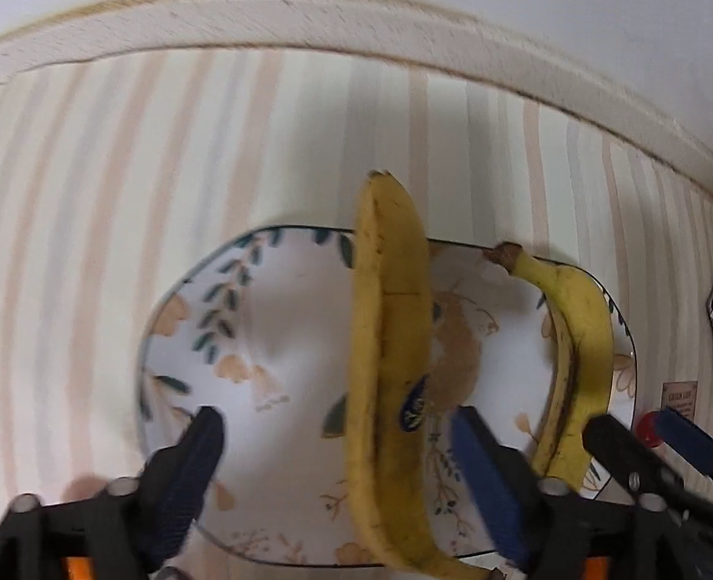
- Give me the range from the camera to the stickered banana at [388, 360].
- 13.9 cm
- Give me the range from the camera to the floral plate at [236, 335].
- 16.5 cm
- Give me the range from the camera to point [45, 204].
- 16.6 cm
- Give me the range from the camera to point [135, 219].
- 17.6 cm
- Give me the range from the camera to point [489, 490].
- 8.1 cm
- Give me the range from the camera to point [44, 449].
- 14.5 cm
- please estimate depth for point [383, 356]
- 13.9 cm
